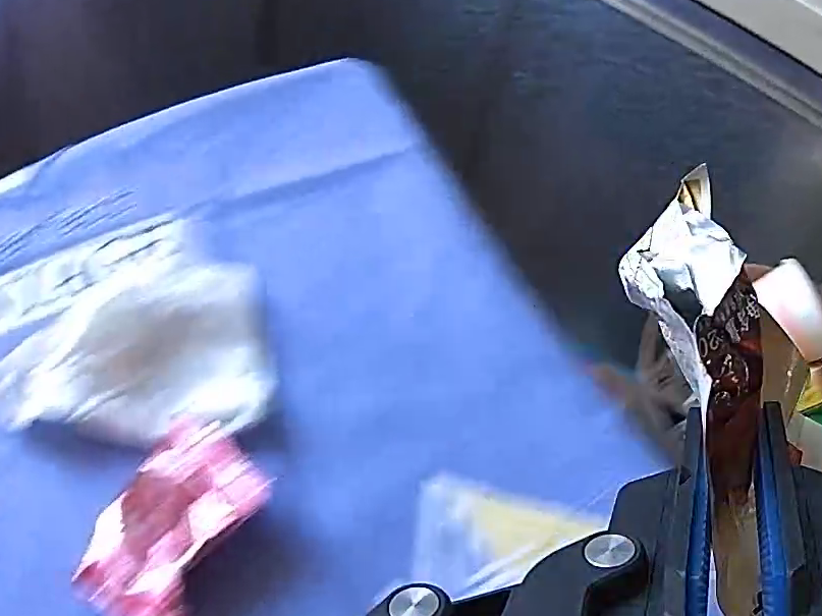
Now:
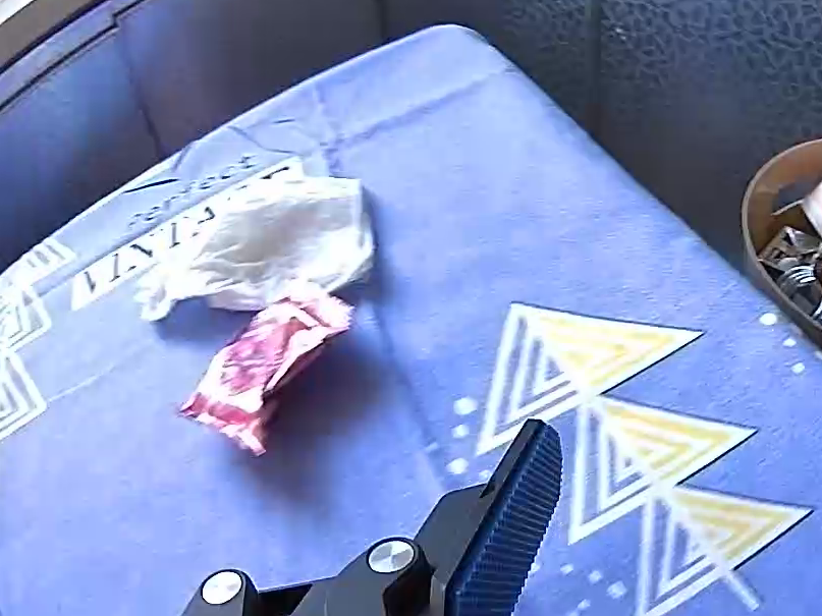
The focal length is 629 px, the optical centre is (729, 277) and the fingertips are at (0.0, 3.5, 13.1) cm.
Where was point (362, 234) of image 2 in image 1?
[259, 357]
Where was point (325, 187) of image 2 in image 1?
[216, 285]
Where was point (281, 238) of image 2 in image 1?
[166, 347]
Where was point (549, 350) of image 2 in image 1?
[477, 534]
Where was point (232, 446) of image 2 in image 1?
out of view
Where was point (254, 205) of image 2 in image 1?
[134, 299]
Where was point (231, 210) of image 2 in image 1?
[108, 300]
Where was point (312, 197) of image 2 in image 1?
[201, 297]
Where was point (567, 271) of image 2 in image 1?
[489, 437]
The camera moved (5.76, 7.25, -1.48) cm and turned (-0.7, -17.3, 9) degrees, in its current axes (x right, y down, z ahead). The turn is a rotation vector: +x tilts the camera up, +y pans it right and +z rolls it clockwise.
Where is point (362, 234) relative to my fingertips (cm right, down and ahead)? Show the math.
Same point in image 1: (259, 357)
Lens distortion: too large to triangulate
Depth by eye: about 25.5 cm
Right of the camera: about -17.0 cm
Down from the camera: about -2.0 cm
Offset = (right, down, depth) - fingertips = (-17.0, -2.0, 25.5) - (0.0, 3.5, 13.1) = (-17.0, -5.5, 12.4) cm
Between the fingers? no
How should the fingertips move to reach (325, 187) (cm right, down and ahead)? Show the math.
Same point in image 1: (216, 285)
Lens distortion: too large to triangulate
Depth by eye: about 25.9 cm
Right of the camera: about -19.8 cm
Down from the camera: about -4.4 cm
Offset = (right, down, depth) - fingertips = (-19.8, -4.4, 25.9) - (0.0, 3.5, 13.1) = (-19.8, -7.9, 12.8) cm
Between the fingers? no
